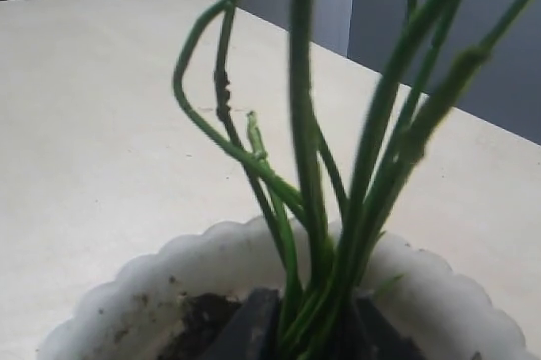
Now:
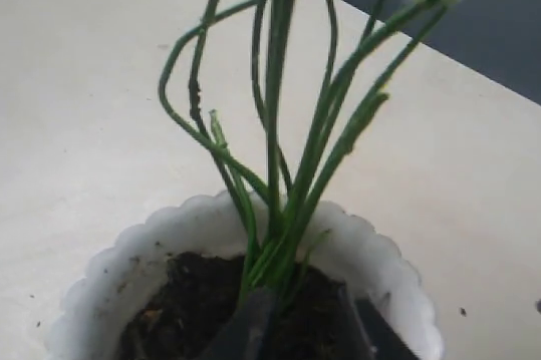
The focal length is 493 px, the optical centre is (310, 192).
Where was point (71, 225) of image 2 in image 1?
[93, 274]
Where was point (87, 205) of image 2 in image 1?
[113, 254]
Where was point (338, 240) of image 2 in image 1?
[411, 286]
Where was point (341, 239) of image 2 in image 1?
[413, 284]
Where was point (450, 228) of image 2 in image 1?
[525, 302]
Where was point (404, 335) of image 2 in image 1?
out of view
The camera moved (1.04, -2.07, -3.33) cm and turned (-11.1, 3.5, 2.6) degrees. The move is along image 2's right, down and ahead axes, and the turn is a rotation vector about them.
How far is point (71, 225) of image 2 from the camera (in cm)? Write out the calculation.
In image 1: (93, 274)
Lens distortion: small
With the camera's turn undone = (93, 274) rotated by (11.1, -3.5, -2.6) degrees = (62, 189)
Disparity in y = 189 - 225 = -36 px
Pixels from centre = 189 - 192 = -3 px
Depth = (focal length * move down - pixels from centre * move ahead) / disparity = (493 * (-2.07) - (-3) * (-3.33)) / (-36) = (-1020.51 - 9.99) / (-36) = -1030.5 / (-36) = 28.6 cm
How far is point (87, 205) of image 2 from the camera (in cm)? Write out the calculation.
In image 1: (113, 254)
Lens distortion: small
With the camera's turn undone = (113, 254) rotated by (11.1, -3.5, -2.6) degrees = (80, 168)
Disparity in y = 168 - 205 = -37 px
Pixels from centre = 168 - 192 = -24 px
Depth = (focal length * move down - pixels from centre * move ahead) / disparity = (493 * (-2.07) - (-24) * (-3.33)) / (-37) = (-1020.51 - 79.92) / (-37) = -1100.43 / (-37) = 29.7 cm
